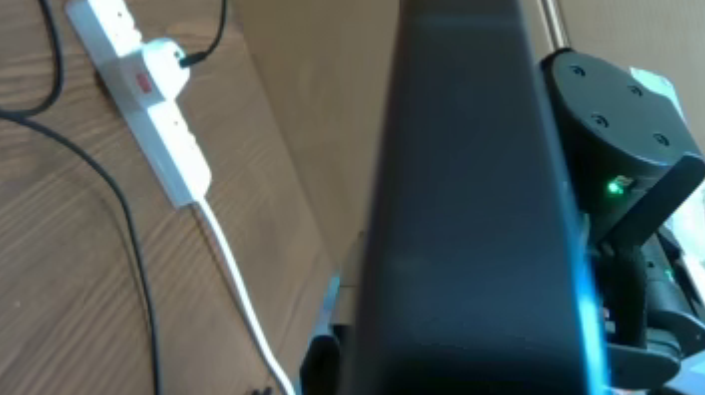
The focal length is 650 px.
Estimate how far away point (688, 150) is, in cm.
23.4
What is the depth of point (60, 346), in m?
0.413
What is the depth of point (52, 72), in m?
0.486
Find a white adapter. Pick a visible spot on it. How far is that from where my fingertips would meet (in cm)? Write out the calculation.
Where the fingertips would meet: pixel (398, 388), depth ≈ 9.5 cm
White adapter: pixel (138, 66), depth ≈ 53.5 cm
Forward = object depth - fingertip depth = 53.5 - 9.5 = 44.0 cm
Right of the fingertips ≈ -21.9 cm
Down from the fingertips ≈ -11.0 cm
Straight-line distance = √(forward² + right² + down²) = √(44.0² + (-21.9)² + (-11.0)²) = 50.4 cm
